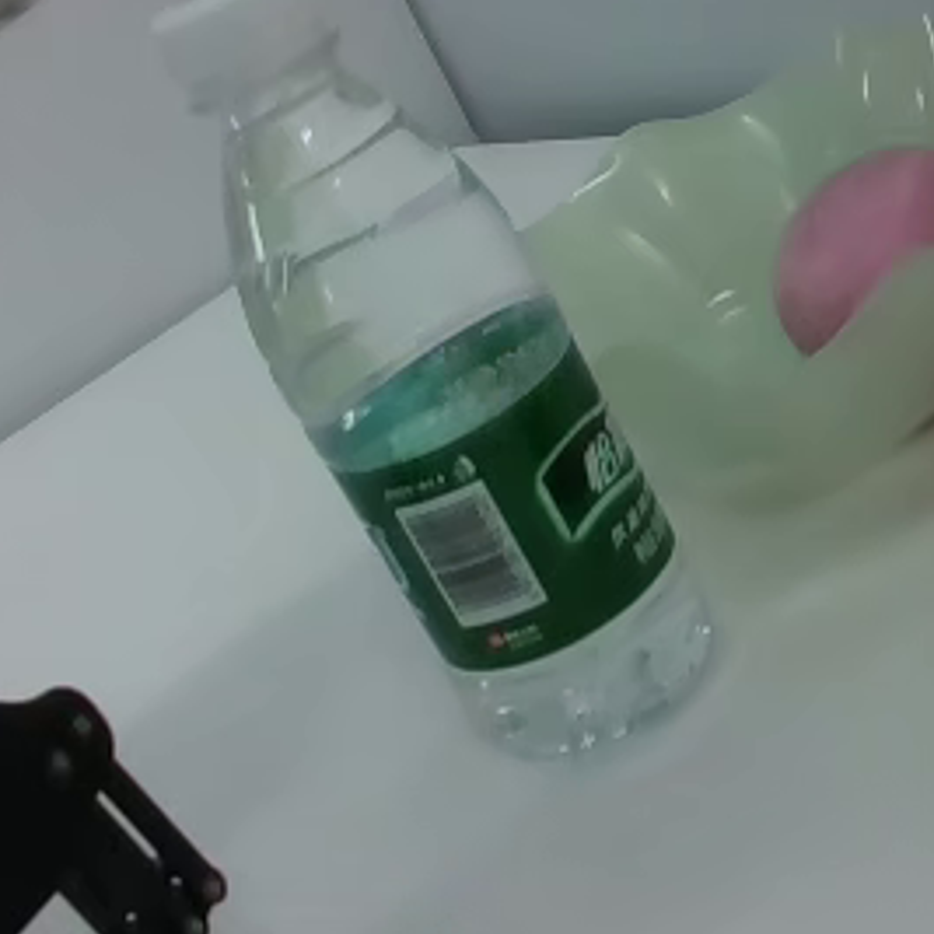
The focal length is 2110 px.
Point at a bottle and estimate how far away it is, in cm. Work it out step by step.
Location: (414, 337)
Opposite edges: (306, 423), (544, 289)
Size in the image = sqrt((544 - 306)**2 + (423 - 289)**2) = 273 px
Actual size ~ 5.6 cm
Distance = focal length * actual size / size in the image = 2110 * 5.6 / 273 = 43.3 cm
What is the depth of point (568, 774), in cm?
46.2
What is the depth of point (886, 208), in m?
0.514
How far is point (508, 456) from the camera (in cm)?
43.2
